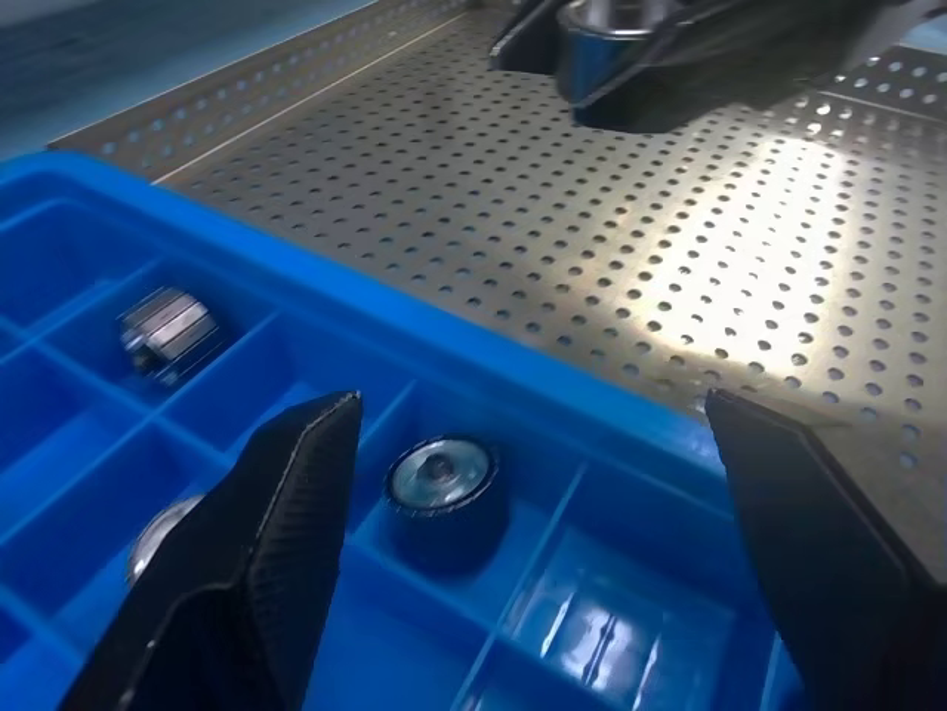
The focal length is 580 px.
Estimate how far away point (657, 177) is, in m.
0.34
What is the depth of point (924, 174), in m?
0.35
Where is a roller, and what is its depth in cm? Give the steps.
Location: (440, 488)
Endpoints: (441, 436), (454, 574)
Apparent span = sqrt((454 - 441)**2 + (574 - 436)**2) = 139 px
Physical span ~ 4.0 cm
Depth = focal length * physical span / apparent span = 580 * 4.0 / 139 = 16.7 cm
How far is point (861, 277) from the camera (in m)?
0.29
